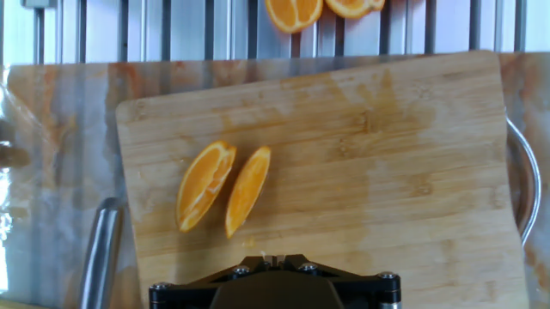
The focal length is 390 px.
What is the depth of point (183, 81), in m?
0.359
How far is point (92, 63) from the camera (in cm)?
36.3
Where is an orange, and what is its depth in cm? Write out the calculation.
Location: (207, 172)
Edge pixels: (178, 226), (223, 141)
Size in the image = sqrt((223 - 178)^2 + (226 - 141)^2) = 96 px
Real size ≈ 7.8 cm
Depth = focal length * real size / size in the image = 390 * 7.8 / 96 = 31.7 cm
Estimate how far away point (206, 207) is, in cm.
32.2
